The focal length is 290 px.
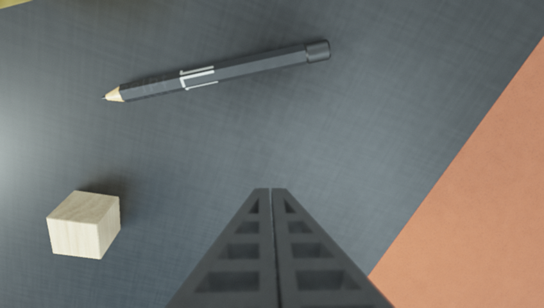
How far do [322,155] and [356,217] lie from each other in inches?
2.16

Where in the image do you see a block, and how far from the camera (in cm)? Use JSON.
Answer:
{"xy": [84, 225], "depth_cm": 16.7}

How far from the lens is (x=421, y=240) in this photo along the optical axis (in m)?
1.23

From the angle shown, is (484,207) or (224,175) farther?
(484,207)

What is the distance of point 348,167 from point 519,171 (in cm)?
123.9

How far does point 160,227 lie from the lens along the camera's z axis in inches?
8.01

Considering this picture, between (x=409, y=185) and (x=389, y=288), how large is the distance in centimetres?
138.6

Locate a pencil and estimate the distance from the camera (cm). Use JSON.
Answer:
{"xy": [222, 72], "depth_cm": 14.7}

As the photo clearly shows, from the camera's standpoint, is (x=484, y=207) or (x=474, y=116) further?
(x=484, y=207)

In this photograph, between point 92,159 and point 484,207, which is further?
point 484,207

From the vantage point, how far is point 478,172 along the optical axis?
3.533 feet

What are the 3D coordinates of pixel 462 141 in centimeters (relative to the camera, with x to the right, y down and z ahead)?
(11.3, -0.7, 17.6)

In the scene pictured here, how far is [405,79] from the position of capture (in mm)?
158

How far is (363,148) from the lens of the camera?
177 millimetres

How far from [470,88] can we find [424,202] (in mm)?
1110

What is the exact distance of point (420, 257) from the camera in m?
1.27

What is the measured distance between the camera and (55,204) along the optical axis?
194mm

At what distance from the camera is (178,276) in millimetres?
225

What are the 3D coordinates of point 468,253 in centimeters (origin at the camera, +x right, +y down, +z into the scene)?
(84.3, 42.8, 126.3)
